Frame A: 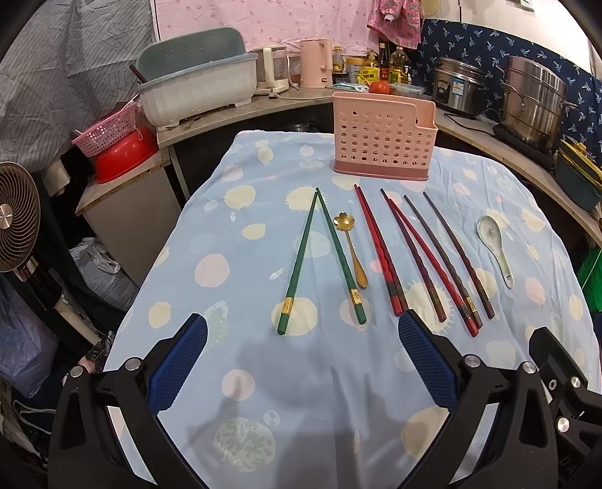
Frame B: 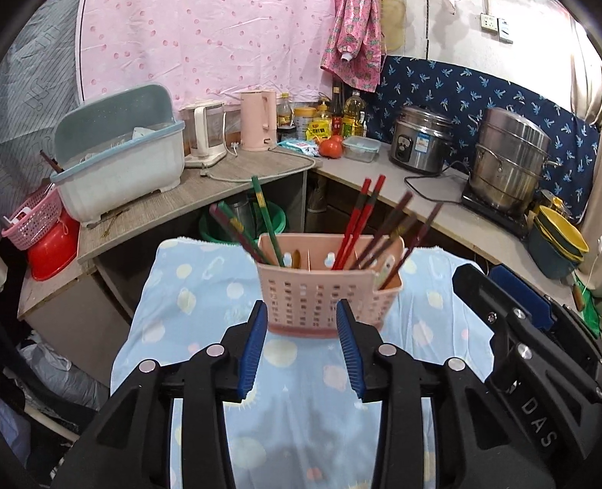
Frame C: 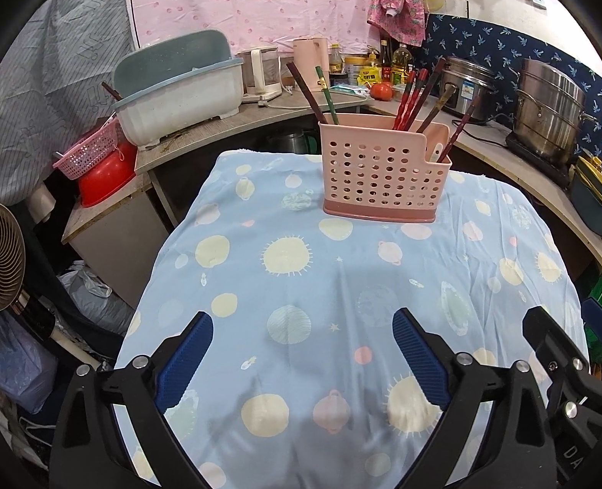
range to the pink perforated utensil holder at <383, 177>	29.8 centimetres
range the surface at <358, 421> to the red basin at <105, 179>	83.1 centimetres
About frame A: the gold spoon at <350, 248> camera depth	28.9 centimetres
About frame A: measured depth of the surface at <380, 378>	17.5 centimetres
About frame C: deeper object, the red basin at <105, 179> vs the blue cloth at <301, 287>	the red basin
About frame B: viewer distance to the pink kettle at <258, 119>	78.1 centimetres
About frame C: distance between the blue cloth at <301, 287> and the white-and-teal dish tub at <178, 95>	59.3 centimetres
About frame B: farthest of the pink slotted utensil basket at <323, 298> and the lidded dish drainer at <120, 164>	the lidded dish drainer
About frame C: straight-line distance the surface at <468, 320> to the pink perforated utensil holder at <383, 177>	21.7 centimetres
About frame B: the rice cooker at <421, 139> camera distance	74.3 centimetres
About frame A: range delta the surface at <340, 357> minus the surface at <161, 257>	-10.0 centimetres
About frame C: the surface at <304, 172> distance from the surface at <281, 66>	76.0 centimetres
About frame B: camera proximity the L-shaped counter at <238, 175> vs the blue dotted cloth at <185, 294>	the blue dotted cloth
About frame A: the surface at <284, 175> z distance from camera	41.5 centimetres
